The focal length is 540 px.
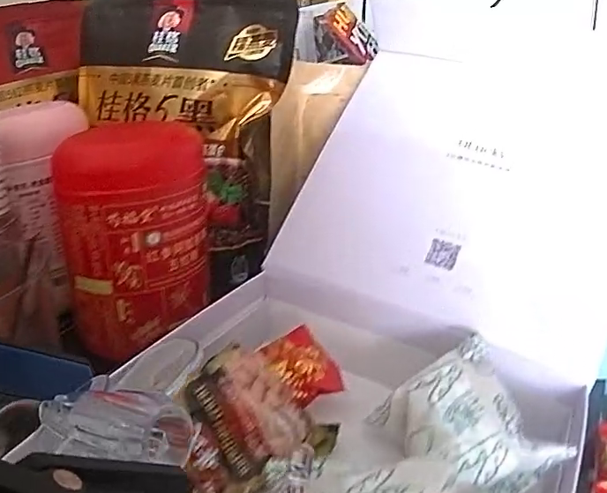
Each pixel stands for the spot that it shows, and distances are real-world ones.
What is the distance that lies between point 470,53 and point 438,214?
0.503 feet

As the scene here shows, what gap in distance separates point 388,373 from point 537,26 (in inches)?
10.94

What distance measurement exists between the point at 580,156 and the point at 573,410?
0.174 metres

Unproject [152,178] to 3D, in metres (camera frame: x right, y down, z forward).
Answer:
(-0.088, -0.043, 0.313)

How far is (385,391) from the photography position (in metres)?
0.339

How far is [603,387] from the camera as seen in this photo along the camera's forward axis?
0.370 meters

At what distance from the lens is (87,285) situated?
0.331m

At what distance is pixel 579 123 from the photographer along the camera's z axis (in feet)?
1.160

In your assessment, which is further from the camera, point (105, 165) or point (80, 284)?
point (80, 284)

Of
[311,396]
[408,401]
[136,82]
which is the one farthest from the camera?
[136,82]

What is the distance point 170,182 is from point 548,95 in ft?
0.909

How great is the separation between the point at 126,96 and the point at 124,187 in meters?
0.165

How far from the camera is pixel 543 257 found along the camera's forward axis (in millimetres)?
314

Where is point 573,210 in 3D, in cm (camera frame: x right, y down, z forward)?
(17.3, -3.3, 32.3)

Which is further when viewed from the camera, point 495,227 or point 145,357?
point 495,227

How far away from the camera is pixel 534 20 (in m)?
0.350

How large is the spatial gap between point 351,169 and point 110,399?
267 mm

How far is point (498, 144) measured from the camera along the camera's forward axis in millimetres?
364

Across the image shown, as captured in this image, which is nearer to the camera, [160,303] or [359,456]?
[359,456]

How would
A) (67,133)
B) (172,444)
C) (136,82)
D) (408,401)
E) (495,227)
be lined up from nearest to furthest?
(172,444) < (408,401) < (495,227) < (67,133) < (136,82)

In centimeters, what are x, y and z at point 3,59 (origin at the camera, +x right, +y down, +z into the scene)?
(-26.7, -19.4, 43.4)

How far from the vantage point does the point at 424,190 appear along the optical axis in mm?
361

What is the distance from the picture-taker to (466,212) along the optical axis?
34.4 cm
